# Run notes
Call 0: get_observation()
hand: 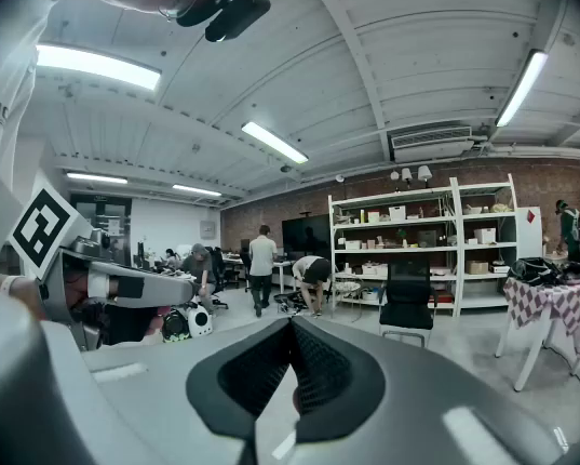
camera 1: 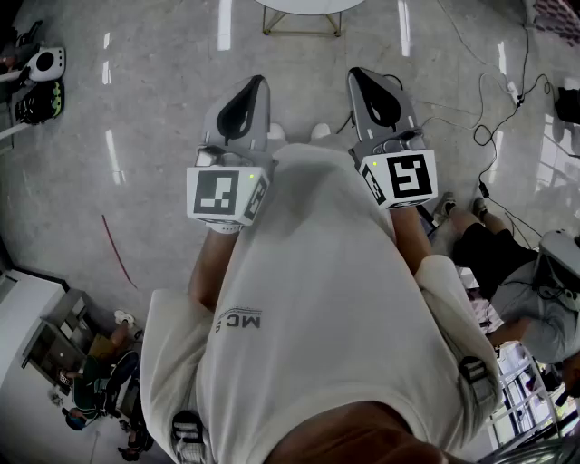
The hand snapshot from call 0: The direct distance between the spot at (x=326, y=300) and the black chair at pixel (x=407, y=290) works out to 159 centimeters.
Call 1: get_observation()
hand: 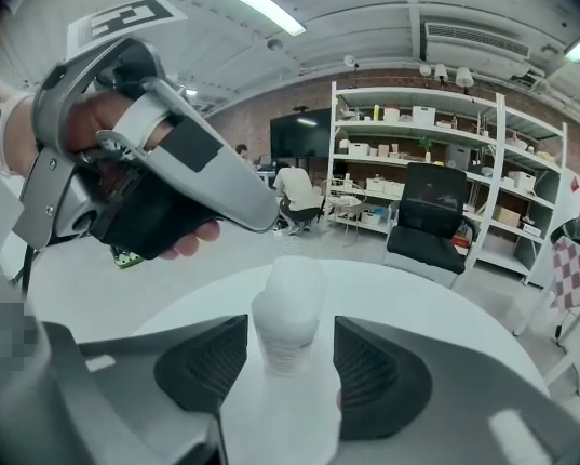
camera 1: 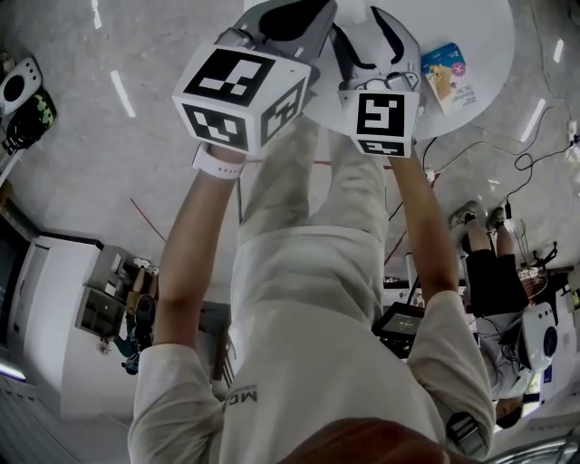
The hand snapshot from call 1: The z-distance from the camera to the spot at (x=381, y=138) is 190 centimeters.
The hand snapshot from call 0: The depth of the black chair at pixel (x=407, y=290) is 140 centimeters.
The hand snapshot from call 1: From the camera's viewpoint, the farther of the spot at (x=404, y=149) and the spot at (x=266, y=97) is the spot at (x=266, y=97).
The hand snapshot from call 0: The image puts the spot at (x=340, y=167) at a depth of 318 centimeters.
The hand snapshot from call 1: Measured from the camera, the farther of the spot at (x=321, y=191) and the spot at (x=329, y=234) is the spot at (x=321, y=191).
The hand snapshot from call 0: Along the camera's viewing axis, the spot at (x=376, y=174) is 275 centimeters out.
